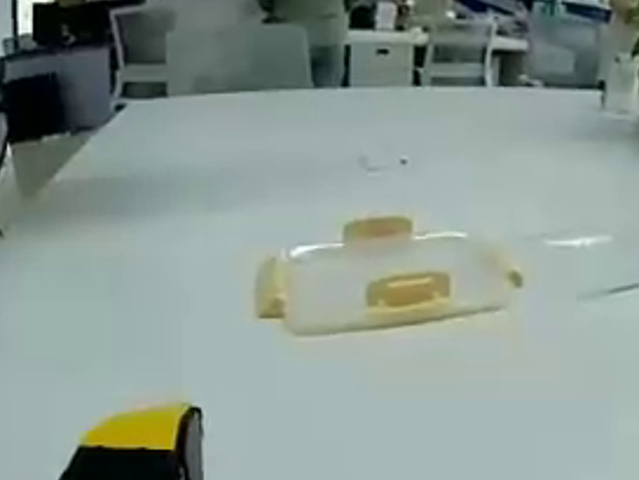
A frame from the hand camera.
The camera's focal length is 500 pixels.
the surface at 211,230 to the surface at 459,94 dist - 88.2 centimeters
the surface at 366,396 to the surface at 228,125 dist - 70.1 centimeters
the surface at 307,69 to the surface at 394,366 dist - 137.6 centimeters
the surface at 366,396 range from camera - 28.3 centimeters
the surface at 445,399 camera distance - 27.4 centimeters
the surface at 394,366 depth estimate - 30.6 centimeters
